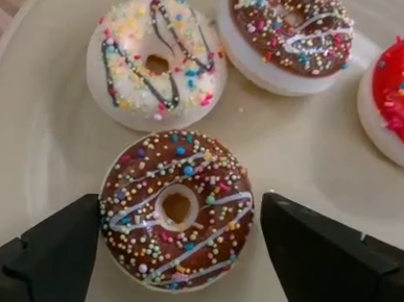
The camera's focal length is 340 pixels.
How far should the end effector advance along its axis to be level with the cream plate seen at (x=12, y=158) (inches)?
0.4

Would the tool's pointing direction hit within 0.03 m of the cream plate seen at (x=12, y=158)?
No

